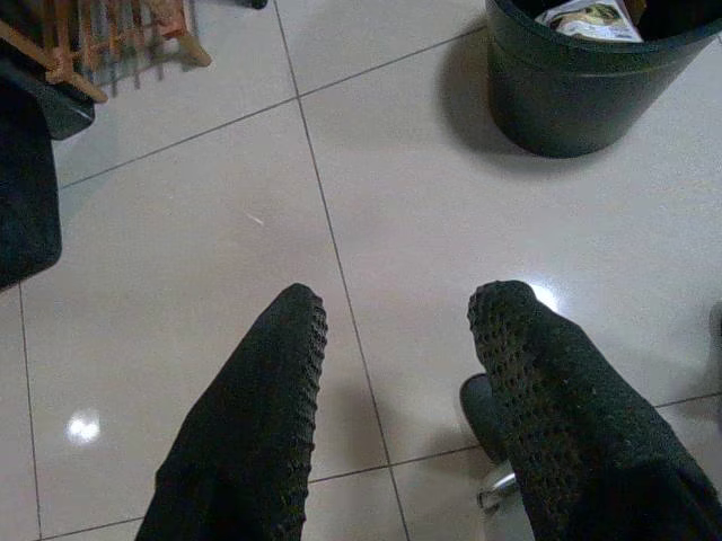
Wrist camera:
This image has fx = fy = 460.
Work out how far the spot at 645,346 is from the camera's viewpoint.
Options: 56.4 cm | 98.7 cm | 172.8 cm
56.4 cm
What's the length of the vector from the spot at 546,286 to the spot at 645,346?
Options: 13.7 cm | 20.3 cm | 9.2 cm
13.7 cm
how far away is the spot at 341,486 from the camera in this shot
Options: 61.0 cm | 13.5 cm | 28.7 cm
61.0 cm
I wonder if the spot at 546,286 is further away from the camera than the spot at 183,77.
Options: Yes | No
No
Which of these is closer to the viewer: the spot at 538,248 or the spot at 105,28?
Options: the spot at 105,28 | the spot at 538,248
the spot at 538,248
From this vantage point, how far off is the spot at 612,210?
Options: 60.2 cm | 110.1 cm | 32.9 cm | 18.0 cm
60.2 cm
